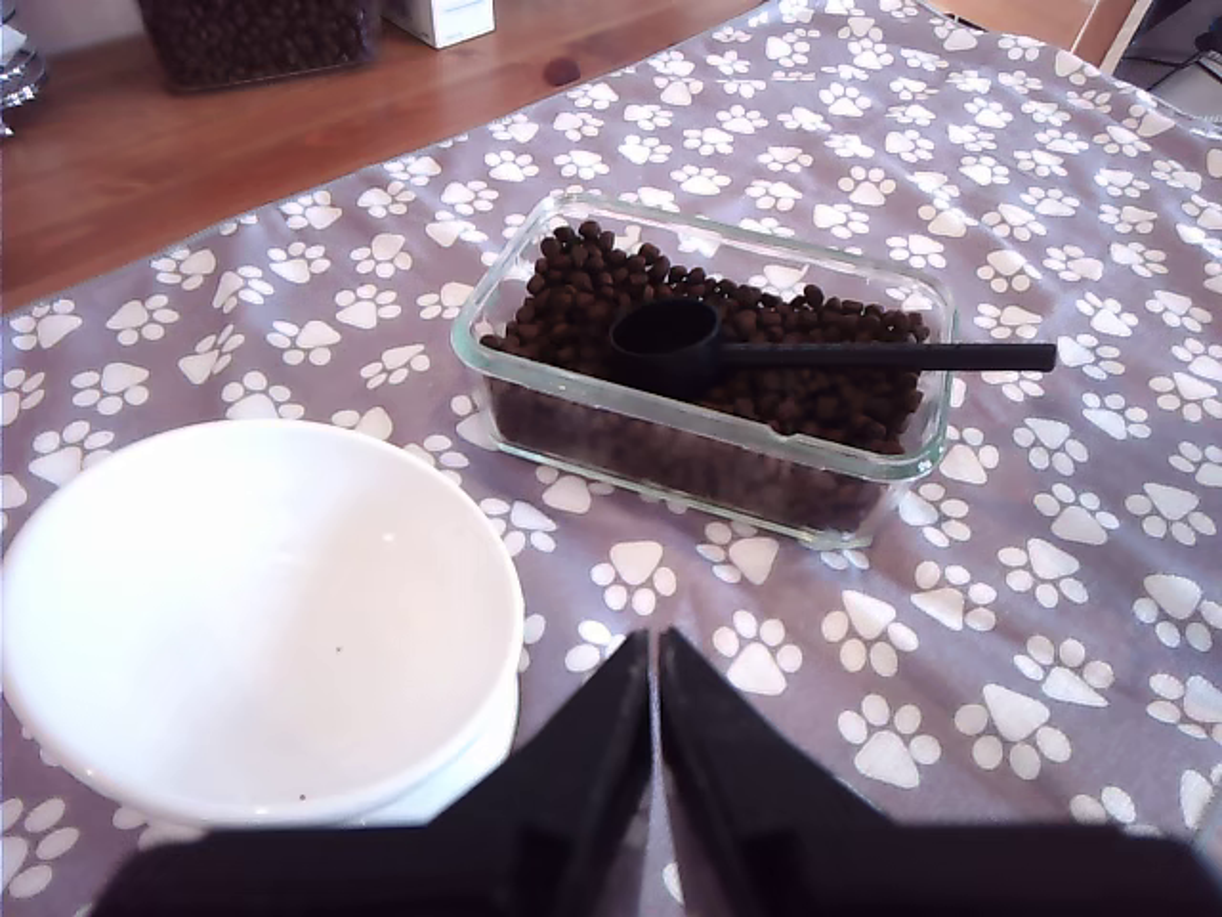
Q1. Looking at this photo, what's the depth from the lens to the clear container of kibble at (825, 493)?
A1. 12.5 in

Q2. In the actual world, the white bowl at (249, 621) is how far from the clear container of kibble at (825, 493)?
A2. 7.9 in

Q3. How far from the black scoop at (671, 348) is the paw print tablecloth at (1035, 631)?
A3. 6.9 in

